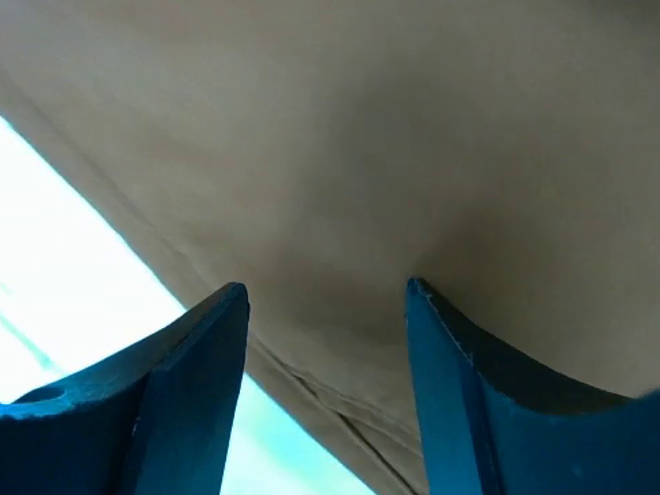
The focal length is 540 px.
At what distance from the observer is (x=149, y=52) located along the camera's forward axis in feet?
0.573

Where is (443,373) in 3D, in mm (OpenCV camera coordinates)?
(20, 22, 92)

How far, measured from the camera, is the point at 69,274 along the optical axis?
22.7cm

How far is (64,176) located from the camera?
8.34 inches

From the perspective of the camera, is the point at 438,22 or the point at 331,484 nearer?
the point at 438,22

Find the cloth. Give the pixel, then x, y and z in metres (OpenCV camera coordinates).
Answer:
(451, 98), at (0.031, -0.038, 0.134)

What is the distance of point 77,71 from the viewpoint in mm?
193

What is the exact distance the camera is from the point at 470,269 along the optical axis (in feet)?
0.465

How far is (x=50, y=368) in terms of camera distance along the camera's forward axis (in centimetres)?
25.2

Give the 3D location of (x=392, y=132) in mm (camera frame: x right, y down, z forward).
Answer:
(17, -31, 144)

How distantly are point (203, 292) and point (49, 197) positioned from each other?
8.4cm

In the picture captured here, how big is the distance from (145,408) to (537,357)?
10.3cm

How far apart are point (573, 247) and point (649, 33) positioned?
51mm

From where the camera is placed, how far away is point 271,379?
18.9 cm

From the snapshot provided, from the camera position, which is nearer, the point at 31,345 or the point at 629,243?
the point at 629,243

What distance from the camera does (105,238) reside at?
0.211 m

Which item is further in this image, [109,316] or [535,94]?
[109,316]

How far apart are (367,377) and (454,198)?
2.54 inches
